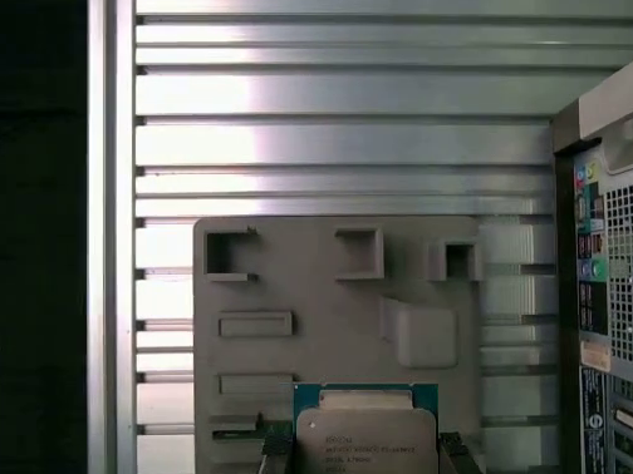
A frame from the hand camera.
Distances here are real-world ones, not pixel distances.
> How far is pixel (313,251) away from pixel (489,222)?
About 14.0 centimetres
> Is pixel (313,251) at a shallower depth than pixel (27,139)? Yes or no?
Yes
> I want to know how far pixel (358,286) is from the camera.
About 37.8 centimetres
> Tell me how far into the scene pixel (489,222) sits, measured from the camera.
About 38.8 centimetres
